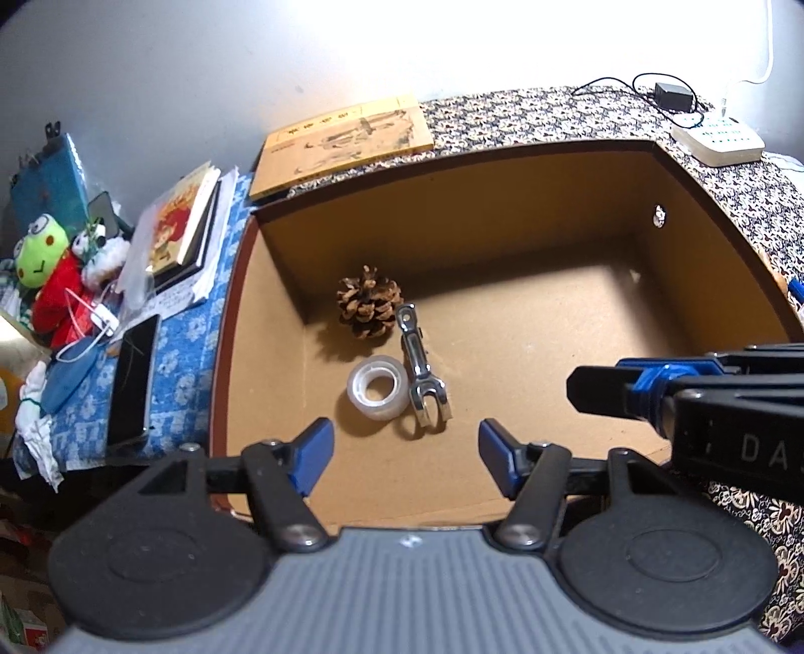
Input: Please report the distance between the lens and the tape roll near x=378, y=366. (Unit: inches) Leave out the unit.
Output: 10.1
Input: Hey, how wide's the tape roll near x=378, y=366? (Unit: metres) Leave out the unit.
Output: 0.042
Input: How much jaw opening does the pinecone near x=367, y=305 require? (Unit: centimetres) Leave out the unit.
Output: 5.0
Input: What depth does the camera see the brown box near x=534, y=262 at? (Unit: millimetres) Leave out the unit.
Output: 296
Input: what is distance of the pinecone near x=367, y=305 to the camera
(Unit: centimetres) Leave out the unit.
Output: 26.1
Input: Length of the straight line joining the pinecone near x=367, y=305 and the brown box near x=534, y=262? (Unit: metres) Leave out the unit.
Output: 0.143
